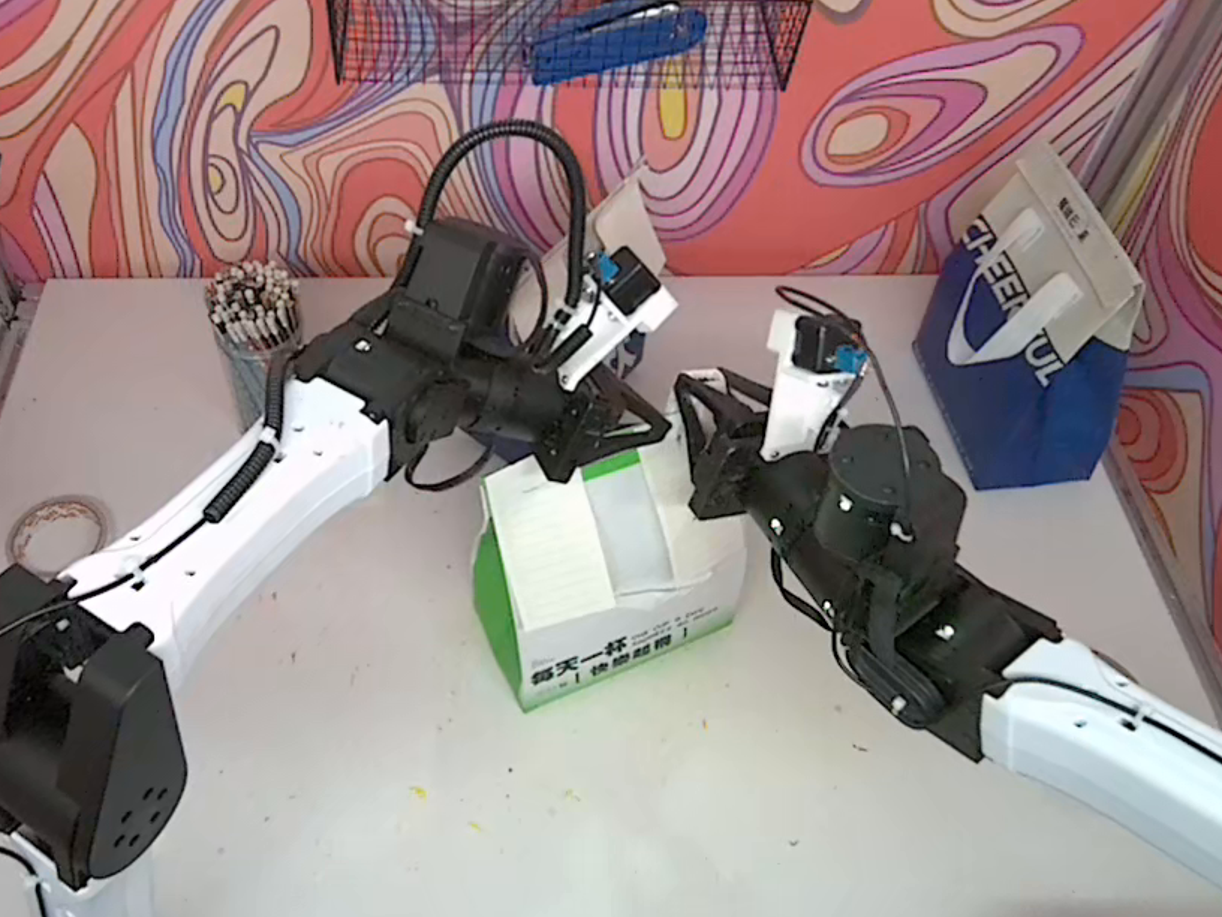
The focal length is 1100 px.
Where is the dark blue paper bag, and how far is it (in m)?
(1025, 333), 0.944 m
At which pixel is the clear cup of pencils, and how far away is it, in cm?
(252, 309), 95.6 cm
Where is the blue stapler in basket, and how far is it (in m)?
(652, 21), 0.904 m
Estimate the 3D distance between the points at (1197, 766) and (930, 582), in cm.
15.2
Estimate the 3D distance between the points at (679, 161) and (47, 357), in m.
0.711
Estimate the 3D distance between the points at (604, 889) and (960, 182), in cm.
80.4
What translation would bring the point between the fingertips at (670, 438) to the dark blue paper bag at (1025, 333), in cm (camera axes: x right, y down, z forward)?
33.6, -8.3, 17.7
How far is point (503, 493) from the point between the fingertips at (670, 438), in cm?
12.3
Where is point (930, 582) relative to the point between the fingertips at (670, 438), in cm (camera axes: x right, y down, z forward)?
11.8, 7.4, -15.5
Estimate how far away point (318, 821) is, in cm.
86.6
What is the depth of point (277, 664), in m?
0.947
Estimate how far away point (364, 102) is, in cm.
109.3
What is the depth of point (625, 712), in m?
0.911
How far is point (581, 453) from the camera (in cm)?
72.9
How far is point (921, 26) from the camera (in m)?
1.030
